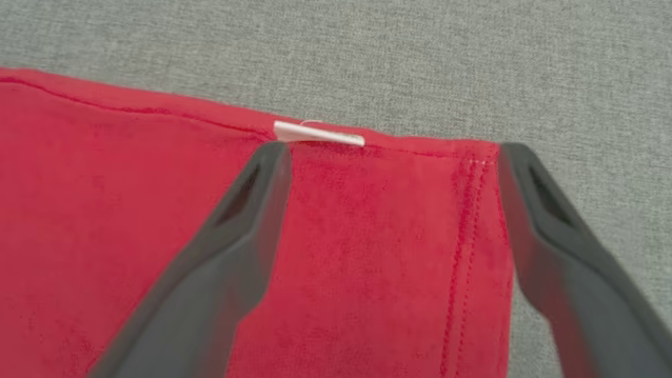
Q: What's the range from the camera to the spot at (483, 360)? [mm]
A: Looks like 174 mm.
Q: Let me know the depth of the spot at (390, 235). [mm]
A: Roughly 181 mm from the viewpoint.
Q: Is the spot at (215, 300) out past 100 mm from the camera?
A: no
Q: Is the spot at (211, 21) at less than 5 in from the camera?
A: no
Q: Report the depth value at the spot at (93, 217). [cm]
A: Looks like 17.9 cm.
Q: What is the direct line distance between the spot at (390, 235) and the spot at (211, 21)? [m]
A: Around 0.106 m.
